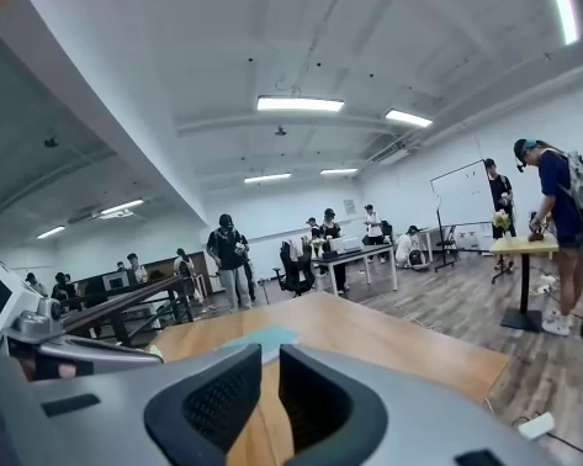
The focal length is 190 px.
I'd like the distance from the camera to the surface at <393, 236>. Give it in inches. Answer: 229 in
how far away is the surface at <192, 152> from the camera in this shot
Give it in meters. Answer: 3.71 m
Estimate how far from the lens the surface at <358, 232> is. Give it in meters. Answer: 6.37 m
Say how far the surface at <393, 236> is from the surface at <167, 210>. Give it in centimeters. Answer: 728 cm
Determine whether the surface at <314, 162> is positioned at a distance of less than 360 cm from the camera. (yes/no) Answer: no
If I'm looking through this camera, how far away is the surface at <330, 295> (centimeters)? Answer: 102 cm
